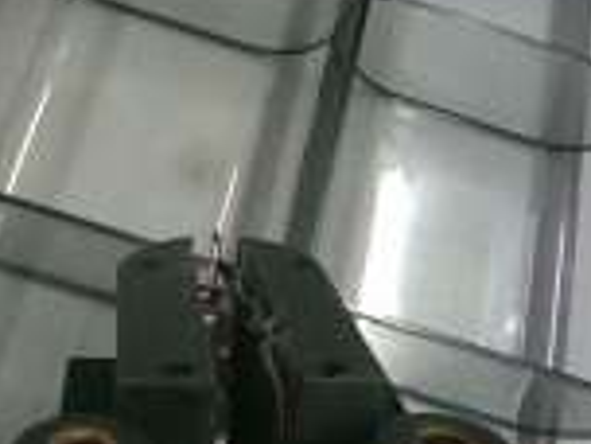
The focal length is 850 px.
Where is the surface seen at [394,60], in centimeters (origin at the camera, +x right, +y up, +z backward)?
(1.8, 3.0, -17.0)

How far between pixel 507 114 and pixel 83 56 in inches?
3.26

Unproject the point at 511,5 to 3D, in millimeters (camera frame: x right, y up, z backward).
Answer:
(44, 46, -196)

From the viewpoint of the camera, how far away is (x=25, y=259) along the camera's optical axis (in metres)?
0.14

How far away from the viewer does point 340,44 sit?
159 millimetres

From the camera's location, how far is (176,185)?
153 mm

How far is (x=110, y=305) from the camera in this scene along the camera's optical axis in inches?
5.53

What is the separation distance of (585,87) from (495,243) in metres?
0.03

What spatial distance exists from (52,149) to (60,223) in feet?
0.11

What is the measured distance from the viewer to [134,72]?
16.1 cm

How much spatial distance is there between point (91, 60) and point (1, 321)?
2.16 inches

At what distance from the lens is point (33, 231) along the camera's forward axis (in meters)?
0.12

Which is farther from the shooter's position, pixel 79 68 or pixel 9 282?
pixel 79 68

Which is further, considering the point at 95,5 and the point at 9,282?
the point at 95,5

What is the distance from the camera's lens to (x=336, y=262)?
0.511ft

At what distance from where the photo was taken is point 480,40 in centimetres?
16.0

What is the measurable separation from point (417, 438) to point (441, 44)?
105 mm

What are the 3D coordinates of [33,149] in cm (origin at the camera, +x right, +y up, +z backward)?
(-4.7, 1.3, -14.8)

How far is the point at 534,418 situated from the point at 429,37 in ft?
0.23

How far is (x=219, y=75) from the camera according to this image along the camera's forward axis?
16.6 cm
